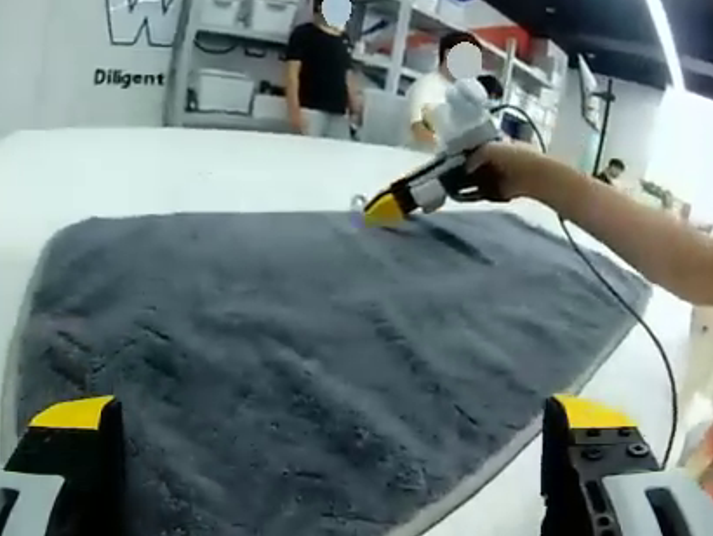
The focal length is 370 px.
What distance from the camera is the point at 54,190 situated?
0.328 metres

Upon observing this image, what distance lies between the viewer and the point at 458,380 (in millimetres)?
198

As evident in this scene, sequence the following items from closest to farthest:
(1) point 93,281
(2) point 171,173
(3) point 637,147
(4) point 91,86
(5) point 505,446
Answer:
(5) point 505,446 → (1) point 93,281 → (2) point 171,173 → (4) point 91,86 → (3) point 637,147

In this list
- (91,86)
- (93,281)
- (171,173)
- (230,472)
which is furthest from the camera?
(91,86)

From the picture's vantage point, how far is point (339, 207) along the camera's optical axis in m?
0.463

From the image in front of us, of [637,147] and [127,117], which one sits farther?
[637,147]

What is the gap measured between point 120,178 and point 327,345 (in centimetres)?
40.2

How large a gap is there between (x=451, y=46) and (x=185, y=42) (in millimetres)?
1470

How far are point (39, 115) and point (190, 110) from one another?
1142 mm

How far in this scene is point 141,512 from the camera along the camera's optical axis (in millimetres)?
88

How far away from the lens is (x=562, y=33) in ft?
12.490

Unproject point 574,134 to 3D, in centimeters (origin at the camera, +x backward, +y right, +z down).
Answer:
(-460.0, 334.2, -192.1)

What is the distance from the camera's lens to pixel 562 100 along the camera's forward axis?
4.713 meters

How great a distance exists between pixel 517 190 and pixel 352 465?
35.2cm

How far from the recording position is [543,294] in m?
0.334

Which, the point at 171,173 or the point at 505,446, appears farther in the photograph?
the point at 171,173

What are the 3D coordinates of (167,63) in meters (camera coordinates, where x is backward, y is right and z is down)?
(-2.093, -1.342, -1.454)

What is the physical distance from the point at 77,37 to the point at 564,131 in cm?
601.8

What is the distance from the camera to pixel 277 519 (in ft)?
0.341

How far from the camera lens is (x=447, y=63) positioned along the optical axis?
62.70 inches

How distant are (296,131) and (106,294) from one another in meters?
1.961

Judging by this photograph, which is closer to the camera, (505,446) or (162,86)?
(505,446)

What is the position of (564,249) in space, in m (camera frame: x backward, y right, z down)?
(-0.512, 0.326, -0.023)
